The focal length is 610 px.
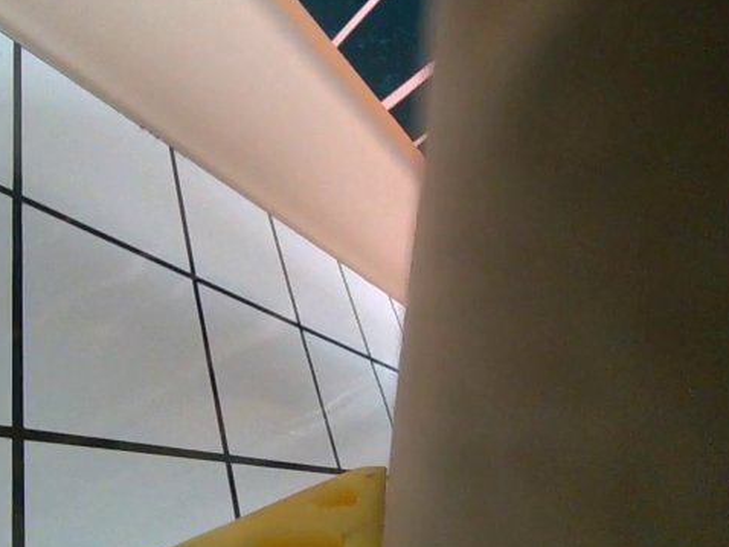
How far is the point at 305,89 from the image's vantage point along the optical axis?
413 millimetres

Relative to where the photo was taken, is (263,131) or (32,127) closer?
(32,127)

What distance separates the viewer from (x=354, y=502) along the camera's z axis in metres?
0.078

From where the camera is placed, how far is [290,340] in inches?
15.09

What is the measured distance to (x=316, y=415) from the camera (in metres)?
0.365

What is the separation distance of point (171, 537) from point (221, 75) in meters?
0.274

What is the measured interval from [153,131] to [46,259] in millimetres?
170

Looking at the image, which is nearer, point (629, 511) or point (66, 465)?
point (629, 511)

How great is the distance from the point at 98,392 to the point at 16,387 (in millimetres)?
33

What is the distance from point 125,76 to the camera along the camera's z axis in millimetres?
358

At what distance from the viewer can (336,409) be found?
1.281 ft

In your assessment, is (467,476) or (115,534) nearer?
(467,476)

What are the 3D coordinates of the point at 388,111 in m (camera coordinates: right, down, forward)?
(0.018, -0.122, 0.454)

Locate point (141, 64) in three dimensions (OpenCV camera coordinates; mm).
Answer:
(-131, -123, 358)

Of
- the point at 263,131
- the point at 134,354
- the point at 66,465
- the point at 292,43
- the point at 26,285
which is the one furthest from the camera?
the point at 263,131

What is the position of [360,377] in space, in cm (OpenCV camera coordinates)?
(-0.2, 7.8, 45.2)

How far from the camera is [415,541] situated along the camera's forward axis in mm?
61

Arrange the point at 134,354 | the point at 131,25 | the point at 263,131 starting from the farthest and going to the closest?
the point at 263,131 → the point at 131,25 → the point at 134,354

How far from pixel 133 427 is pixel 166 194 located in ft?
0.495

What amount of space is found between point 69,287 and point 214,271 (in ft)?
0.352

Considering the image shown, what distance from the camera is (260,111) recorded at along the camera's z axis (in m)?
0.415

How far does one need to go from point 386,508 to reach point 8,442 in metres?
0.167

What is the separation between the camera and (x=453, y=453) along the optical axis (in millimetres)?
60
